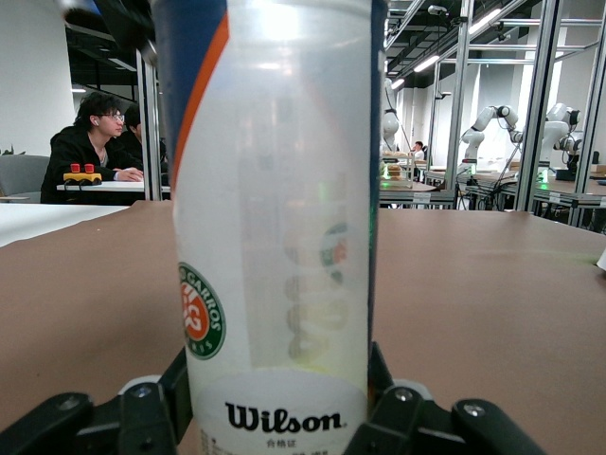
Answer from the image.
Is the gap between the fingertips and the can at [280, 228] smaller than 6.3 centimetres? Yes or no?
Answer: No
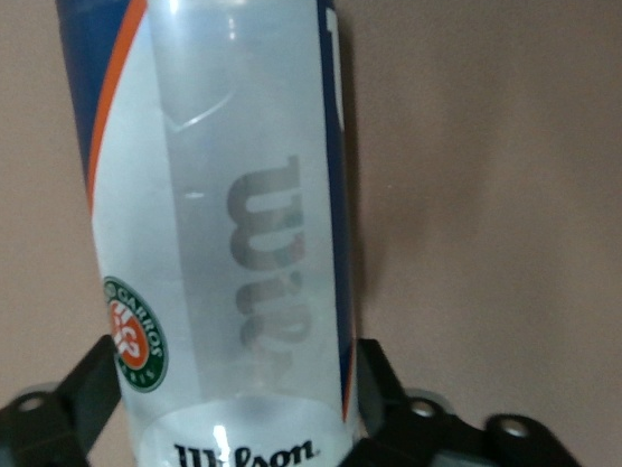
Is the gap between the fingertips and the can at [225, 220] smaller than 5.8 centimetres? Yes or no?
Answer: No
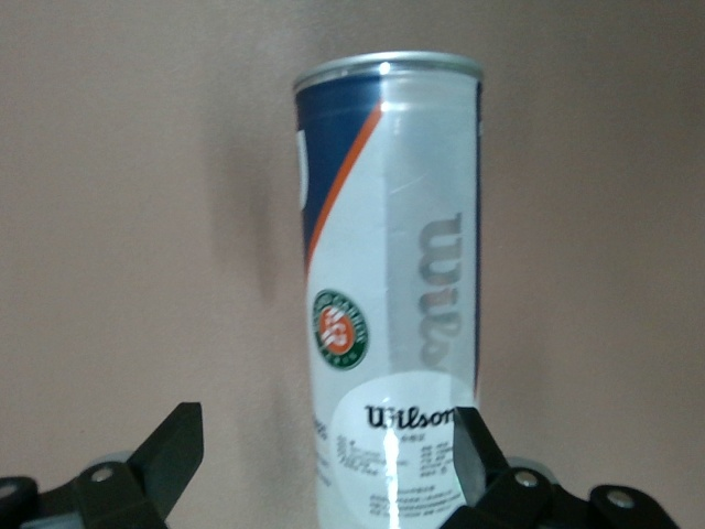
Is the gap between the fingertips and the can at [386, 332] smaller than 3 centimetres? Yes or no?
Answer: No
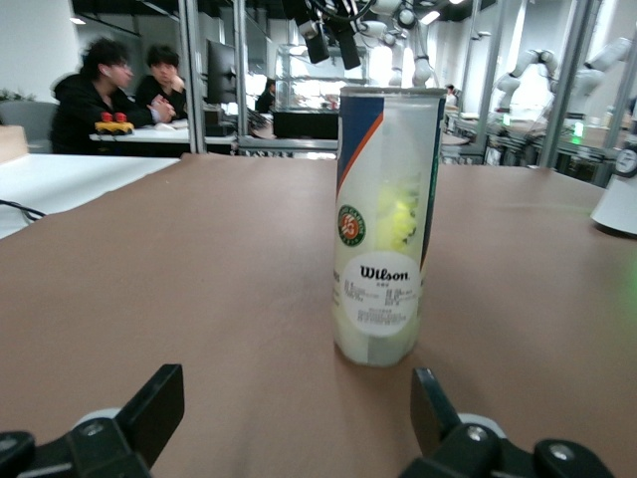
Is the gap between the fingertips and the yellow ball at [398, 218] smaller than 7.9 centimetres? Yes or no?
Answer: No
